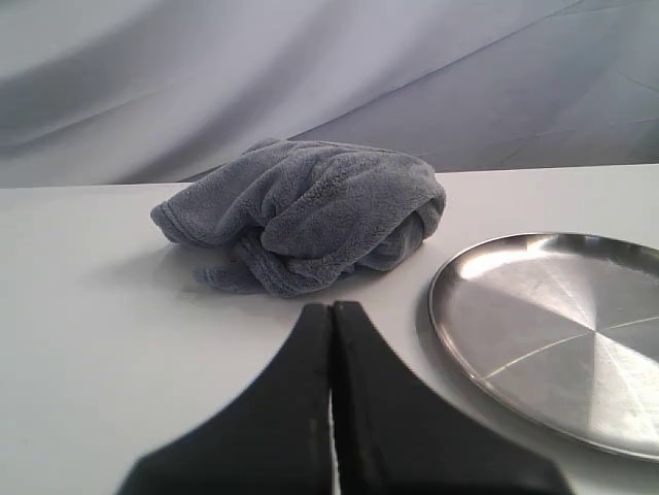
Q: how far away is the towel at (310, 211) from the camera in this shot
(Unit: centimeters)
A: 41.7 cm
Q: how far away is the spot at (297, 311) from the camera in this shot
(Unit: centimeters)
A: 43.6 cm
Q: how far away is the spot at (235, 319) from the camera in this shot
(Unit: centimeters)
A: 43.2 cm
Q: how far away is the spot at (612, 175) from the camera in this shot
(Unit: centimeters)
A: 66.1 cm
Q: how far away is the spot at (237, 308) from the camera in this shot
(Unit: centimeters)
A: 44.4 cm
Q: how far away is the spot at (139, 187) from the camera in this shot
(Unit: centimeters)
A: 69.8 cm
